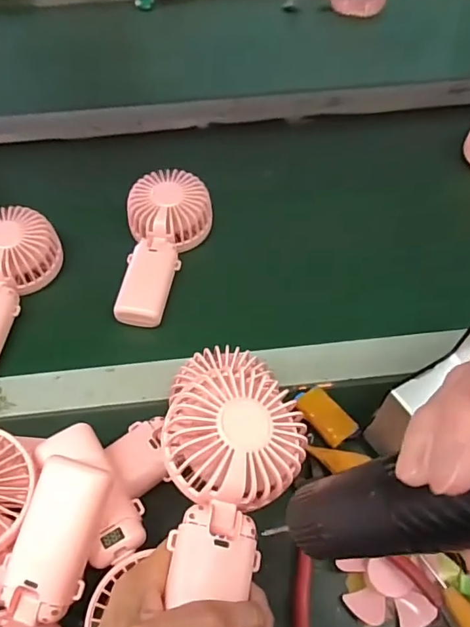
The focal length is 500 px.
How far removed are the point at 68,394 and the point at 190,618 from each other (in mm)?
246

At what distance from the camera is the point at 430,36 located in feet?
3.176

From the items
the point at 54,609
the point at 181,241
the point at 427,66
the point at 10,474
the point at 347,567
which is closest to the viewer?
the point at 54,609

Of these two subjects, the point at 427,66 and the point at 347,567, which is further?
the point at 427,66

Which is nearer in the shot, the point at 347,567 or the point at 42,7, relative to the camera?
the point at 347,567

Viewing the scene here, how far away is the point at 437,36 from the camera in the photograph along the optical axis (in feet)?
3.176

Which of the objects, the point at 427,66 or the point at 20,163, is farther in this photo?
the point at 427,66

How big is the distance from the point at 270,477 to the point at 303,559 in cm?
10.4

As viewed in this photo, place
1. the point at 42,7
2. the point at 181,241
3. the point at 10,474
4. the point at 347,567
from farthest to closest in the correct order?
1. the point at 42,7
2. the point at 181,241
3. the point at 347,567
4. the point at 10,474

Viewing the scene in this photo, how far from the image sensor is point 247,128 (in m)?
0.663

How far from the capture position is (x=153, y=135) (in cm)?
63.6

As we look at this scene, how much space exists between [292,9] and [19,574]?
90.6 centimetres

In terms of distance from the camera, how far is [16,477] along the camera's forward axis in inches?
12.03

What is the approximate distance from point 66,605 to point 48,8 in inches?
37.03

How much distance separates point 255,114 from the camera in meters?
0.668

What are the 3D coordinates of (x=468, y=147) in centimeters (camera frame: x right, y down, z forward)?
(26.8, -18.7, 62.9)

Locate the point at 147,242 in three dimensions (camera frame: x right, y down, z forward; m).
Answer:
(-0.088, -0.068, 0.503)

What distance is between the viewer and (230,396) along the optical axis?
0.298 meters

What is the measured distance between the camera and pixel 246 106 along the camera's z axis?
664mm

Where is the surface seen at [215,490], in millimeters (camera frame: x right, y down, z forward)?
(-11, 102, 273)

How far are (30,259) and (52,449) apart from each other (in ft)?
0.714

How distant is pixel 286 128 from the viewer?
2.192ft

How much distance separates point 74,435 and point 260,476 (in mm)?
141
